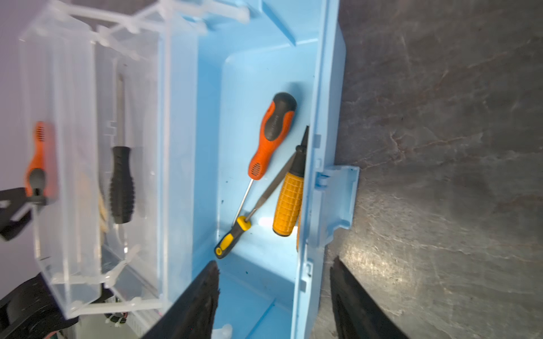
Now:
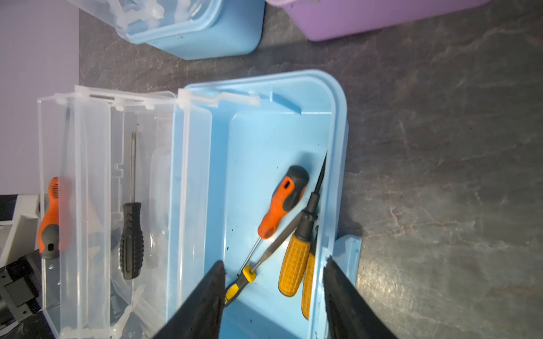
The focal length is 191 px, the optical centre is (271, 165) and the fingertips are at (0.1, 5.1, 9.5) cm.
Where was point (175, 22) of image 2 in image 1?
out of view
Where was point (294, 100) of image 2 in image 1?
[287, 24]
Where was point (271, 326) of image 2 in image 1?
[266, 275]
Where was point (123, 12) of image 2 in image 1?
out of view
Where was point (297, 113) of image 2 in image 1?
[291, 44]
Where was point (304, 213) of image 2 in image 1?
[298, 148]
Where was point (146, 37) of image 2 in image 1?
out of view
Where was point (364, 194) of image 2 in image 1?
[362, 123]
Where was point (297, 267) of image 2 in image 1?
[291, 204]
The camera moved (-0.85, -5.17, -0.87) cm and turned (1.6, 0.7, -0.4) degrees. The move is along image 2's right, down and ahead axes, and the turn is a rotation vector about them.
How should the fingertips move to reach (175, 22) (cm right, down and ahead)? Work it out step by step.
In image 1: out of view, so can't triangulate
Estimated depth ≈ 16.5 cm
Right of the camera ≈ -8.3 cm
Down from the camera ≈ -11.6 cm
Offset = (right, down, depth) − fingertips = (-8.3, -11.6, 16.5) − (0.1, 5.1, 9.5) = (-8.4, -16.7, 7.0) cm
Between the fingers? no
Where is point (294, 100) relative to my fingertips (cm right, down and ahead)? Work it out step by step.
In image 1: (287, 24)
Lens distortion: small
Corrected for the turn = (287, 24) rotated by (-1.6, -0.7, 0.4) degrees = (285, 32)
Shift in y = 32 − 100 = -68 px
Pixels from centre = 32 − 165 = -133 px
Depth = (focal length × move down − pixels from centre × move ahead) / shift = (191 × (-5.17) − (-133) × (-0.87)) / (-68) = (-987.47 − 115.71) / (-68) = -1103.18 / (-68) = 16.2 cm
Right of the camera ≈ 1.9 cm
Down from the camera ≈ -5.2 cm
Offset = (right, down, depth) − fingertips = (1.9, -5.2, 16.2) − (0.1, 5.1, 9.5) = (1.8, -10.3, 6.7) cm
Between the fingers? no
